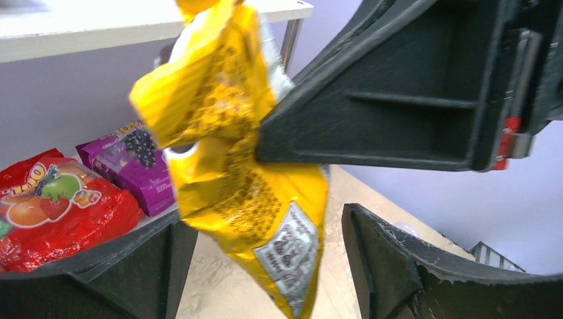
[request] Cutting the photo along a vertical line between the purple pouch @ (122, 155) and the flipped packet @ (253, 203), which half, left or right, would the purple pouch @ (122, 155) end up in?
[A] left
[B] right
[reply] [A]
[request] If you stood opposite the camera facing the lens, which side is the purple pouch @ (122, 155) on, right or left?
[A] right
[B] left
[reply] [A]
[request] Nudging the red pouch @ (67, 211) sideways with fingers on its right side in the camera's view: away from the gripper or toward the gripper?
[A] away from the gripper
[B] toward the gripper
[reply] [A]
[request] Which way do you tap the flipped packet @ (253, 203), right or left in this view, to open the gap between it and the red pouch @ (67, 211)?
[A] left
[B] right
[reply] [B]
